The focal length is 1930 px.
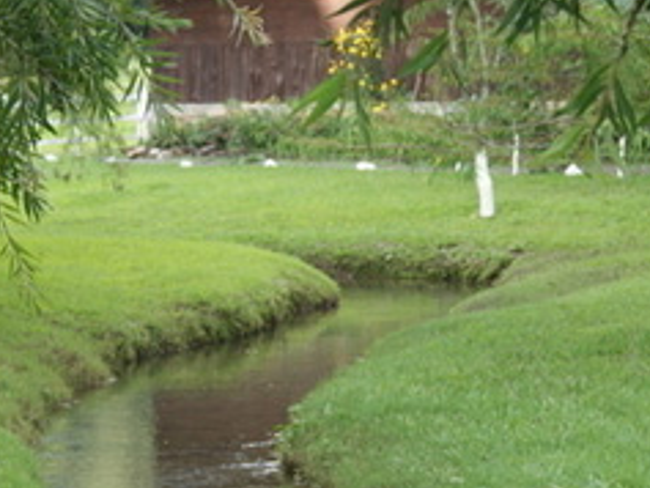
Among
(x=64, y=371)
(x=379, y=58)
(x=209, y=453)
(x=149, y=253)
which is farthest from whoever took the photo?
(x=149, y=253)

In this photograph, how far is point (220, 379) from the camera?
23954 millimetres

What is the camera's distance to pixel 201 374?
24.4 meters

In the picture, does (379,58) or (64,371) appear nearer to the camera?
(379,58)

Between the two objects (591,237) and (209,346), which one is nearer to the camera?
(209,346)

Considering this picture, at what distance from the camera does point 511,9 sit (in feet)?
16.0

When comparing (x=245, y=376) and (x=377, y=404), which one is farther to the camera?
(x=245, y=376)

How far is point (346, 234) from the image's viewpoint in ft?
120

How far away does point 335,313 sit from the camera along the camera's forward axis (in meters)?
30.1

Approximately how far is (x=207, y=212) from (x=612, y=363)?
803 inches

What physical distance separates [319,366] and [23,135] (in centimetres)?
1837

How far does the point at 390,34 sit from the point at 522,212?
3206 cm

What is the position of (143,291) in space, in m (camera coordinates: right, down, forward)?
(-2.66, 0.70, 28.27)

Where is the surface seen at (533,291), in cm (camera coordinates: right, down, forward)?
(302, 70, 2854)

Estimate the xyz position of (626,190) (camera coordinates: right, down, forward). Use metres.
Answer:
(5.68, -1.00, 37.37)

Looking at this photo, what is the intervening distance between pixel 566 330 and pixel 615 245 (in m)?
10.4

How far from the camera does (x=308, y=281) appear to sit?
103 ft

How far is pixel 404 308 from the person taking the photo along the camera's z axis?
30.0 meters

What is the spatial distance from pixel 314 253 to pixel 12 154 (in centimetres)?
2917

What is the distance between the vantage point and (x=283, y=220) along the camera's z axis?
38205mm

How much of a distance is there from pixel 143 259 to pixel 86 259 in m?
0.95

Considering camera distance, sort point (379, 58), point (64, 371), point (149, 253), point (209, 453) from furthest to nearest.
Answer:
point (149, 253) > point (64, 371) > point (209, 453) > point (379, 58)

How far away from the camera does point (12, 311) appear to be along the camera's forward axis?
2546 cm
